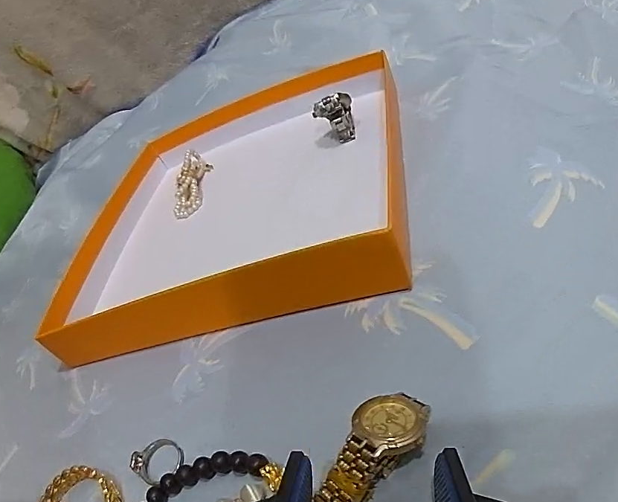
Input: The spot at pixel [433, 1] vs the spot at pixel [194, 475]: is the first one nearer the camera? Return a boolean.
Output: false
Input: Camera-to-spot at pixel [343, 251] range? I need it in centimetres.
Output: around 16.6 cm
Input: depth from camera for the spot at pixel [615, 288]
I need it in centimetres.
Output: around 13.7 cm
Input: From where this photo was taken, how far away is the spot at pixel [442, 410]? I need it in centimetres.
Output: around 13.3 cm
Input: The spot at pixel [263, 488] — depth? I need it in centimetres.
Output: around 13.8 cm
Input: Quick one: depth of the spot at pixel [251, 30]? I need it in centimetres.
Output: around 44.9 cm
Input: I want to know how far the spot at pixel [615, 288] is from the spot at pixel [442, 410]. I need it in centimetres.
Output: around 7.7 cm
